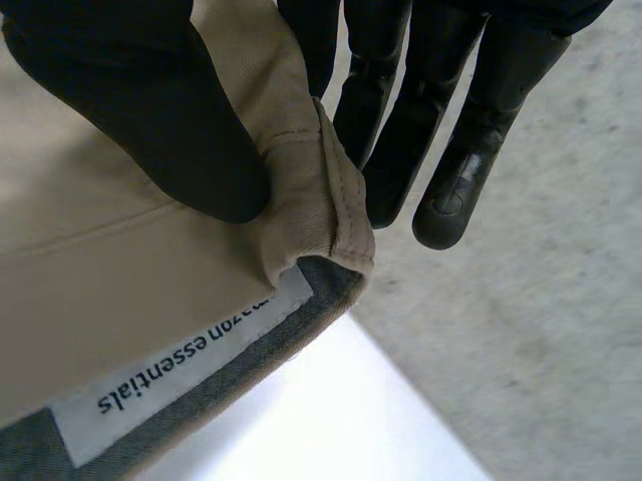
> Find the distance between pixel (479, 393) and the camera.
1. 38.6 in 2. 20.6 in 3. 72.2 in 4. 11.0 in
2
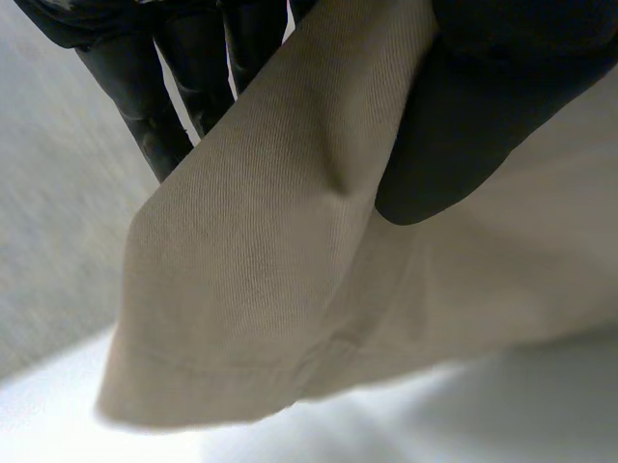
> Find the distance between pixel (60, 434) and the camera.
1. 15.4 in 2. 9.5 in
1
